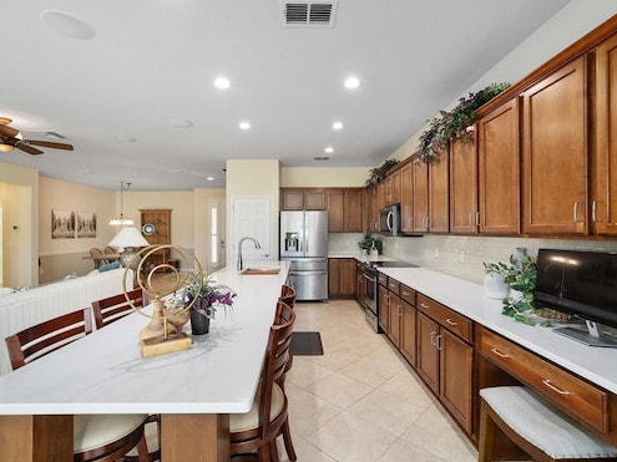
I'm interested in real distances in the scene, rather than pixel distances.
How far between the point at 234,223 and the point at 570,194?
195 inches

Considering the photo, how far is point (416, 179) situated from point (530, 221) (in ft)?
5.80

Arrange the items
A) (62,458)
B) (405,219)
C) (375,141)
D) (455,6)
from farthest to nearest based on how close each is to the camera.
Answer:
1. (375,141)
2. (405,219)
3. (455,6)
4. (62,458)

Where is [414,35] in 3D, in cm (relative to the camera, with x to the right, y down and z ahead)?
(76, -139, 209)

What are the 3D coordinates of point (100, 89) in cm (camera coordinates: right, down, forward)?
(-204, -140, 291)

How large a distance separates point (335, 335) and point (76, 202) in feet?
28.2

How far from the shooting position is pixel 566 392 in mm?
1200

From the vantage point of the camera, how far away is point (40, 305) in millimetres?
2559

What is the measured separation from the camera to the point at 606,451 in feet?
3.84

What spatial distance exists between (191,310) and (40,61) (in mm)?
2579

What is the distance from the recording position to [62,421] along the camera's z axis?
1.08 meters

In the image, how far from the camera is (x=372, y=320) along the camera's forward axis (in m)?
4.22

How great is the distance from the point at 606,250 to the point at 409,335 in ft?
5.60

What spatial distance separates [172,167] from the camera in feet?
21.2

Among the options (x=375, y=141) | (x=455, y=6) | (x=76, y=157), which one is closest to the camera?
(x=455, y=6)

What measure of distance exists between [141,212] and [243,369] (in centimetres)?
1047

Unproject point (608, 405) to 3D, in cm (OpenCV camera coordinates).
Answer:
(109, 63, 106)

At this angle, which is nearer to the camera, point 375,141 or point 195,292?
point 195,292

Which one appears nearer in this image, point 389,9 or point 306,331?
point 389,9

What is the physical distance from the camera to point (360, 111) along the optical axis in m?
3.47

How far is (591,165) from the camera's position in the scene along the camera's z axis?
4.57ft

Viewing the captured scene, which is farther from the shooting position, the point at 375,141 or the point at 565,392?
the point at 375,141

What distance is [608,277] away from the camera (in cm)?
135
